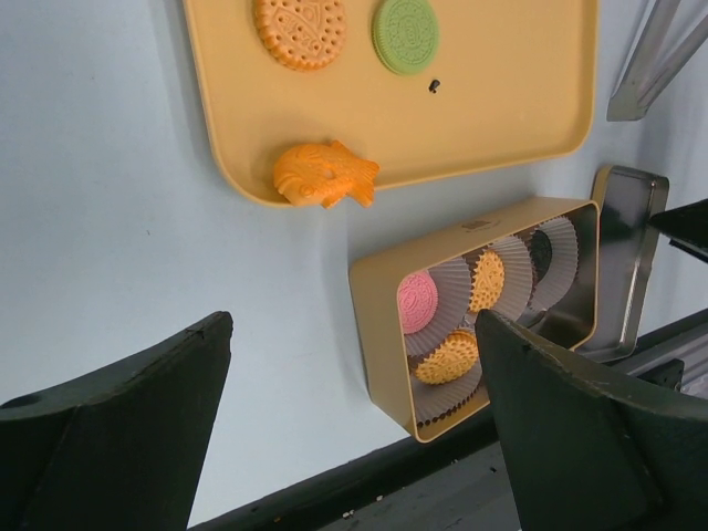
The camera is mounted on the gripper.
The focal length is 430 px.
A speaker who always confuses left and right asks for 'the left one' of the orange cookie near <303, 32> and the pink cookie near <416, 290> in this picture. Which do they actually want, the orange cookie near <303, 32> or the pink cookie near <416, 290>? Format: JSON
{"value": "the pink cookie"}
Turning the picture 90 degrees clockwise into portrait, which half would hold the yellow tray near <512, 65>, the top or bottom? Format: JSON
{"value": "bottom"}
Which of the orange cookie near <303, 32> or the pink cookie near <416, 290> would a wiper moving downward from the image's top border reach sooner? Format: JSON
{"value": "the orange cookie"}
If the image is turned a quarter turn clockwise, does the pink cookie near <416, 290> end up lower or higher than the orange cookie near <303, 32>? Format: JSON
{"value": "lower"}
